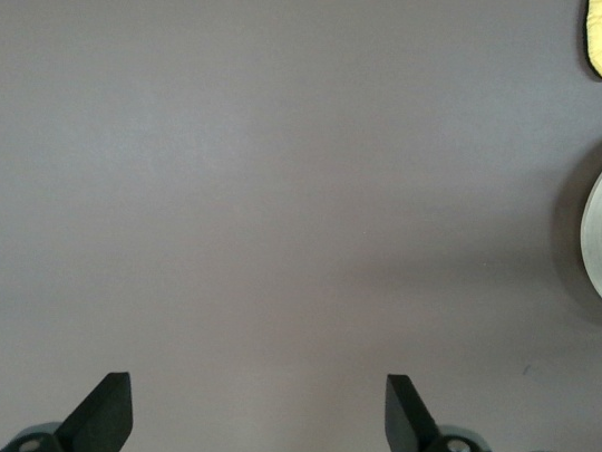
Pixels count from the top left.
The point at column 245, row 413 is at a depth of 26.2 inches.
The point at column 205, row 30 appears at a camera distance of 23.4 inches.
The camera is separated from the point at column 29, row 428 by 26.4 inches.
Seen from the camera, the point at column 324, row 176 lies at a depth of 24.2 inches.
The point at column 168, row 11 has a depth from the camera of 23.3 inches.
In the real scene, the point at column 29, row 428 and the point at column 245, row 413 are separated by 14.0 inches, point to point.
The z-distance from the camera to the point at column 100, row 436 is 4.8 inches.
